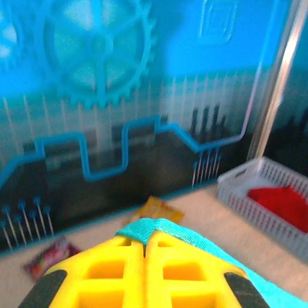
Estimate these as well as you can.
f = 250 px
Between the red t-shirt at (282, 205) and the spot at pixel (69, 39), the one closer to the camera is the spot at pixel (69, 39).
The spot at pixel (260, 186) lies at roughly 92.0cm from the camera.
Of the spot at pixel (47, 11) and the spot at pixel (56, 159), the more distant from the viewpoint is the spot at pixel (56, 159).
The camera is separated from the spot at pixel (63, 246) by 62.3cm.
The depth at the spot at pixel (117, 50) is 56.2cm.
The spot at pixel (164, 32) is at a depth of 60.0cm.
